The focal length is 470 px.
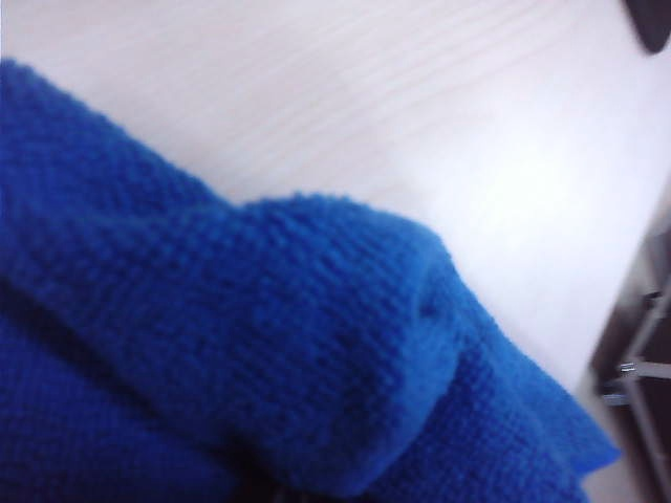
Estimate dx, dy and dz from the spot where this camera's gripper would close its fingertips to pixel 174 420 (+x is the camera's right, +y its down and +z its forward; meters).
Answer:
(-0.017, -0.012, -0.021)

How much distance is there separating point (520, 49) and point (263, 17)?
97mm

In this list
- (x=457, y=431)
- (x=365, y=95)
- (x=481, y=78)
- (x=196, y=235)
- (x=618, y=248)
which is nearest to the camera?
(x=196, y=235)

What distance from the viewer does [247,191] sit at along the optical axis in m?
0.099

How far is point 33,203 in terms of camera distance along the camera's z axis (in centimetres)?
6.5

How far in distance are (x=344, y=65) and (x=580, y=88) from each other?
0.114 m

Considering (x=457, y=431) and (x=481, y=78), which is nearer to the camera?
(x=457, y=431)

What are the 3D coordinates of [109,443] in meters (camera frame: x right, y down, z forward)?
(-0.036, 0.029, 0.073)

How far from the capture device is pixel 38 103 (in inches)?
2.66

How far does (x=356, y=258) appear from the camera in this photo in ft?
0.222

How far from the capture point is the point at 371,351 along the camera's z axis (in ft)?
0.220

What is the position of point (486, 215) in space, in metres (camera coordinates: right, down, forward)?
(0.044, -0.011, 0.146)

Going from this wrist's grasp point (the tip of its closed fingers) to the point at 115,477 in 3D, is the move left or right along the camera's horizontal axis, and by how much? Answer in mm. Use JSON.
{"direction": "left", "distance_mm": 26}

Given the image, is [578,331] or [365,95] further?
[578,331]

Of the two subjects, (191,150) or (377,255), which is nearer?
(377,255)

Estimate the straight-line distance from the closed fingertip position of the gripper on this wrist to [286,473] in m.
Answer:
0.020

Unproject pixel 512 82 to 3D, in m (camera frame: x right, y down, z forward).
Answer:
(0.055, -0.056, 0.157)

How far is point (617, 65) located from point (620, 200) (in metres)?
0.058

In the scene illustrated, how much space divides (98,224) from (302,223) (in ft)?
0.090

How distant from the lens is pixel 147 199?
0.071m

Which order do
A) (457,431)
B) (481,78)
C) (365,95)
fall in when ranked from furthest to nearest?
(481,78) → (365,95) → (457,431)

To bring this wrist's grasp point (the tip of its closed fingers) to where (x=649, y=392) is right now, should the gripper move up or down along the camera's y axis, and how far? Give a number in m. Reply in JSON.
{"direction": "down", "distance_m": 0.395}

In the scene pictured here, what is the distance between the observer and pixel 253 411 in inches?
2.75

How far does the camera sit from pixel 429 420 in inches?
3.42

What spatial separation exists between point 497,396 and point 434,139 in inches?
2.90

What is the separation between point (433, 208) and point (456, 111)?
31 mm

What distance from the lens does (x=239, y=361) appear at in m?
0.067
